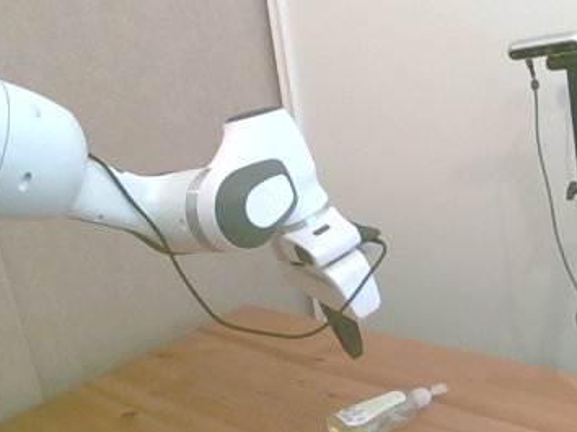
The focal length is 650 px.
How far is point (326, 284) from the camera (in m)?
0.769
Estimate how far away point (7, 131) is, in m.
0.484
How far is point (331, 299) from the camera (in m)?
0.780
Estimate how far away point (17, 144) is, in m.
0.481
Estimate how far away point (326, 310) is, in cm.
84.3
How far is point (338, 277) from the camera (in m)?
0.722
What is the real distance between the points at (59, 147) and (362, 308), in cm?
36.8
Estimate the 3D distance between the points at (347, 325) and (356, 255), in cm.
13.2
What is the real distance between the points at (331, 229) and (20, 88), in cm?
35.3
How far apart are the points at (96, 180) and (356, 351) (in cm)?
39.2
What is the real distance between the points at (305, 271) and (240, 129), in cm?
20.8
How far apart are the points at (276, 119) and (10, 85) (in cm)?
28.3
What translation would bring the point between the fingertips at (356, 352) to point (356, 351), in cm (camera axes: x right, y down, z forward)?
0.0, -0.4, -1.1
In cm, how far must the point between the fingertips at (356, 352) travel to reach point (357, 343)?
2.1
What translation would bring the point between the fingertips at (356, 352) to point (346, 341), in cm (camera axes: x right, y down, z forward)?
-1.3, -1.9, -2.5
